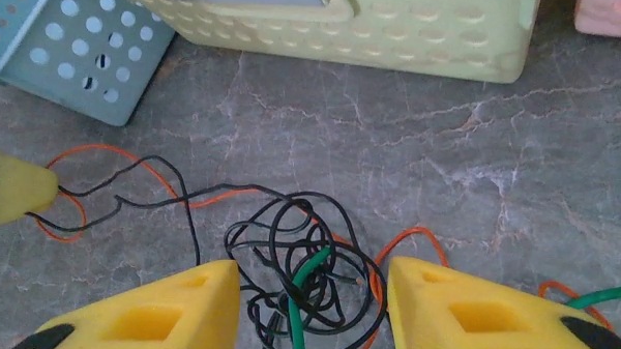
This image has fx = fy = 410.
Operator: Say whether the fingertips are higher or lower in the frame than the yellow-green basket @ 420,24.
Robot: lower
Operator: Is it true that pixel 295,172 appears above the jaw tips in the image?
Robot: yes
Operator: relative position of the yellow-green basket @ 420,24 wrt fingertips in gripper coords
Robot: right 39 millimetres, then up 42 millimetres, then forward 76 millimetres
